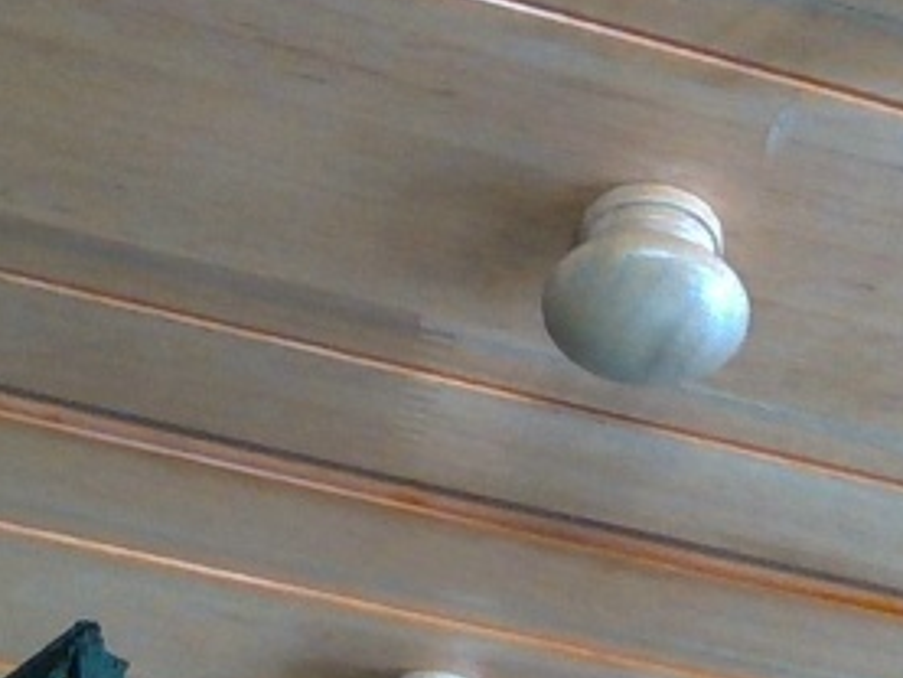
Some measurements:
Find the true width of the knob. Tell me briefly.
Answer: The knob: about 24 millimetres.
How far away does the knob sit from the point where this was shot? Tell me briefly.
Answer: Depth: 155 millimetres.
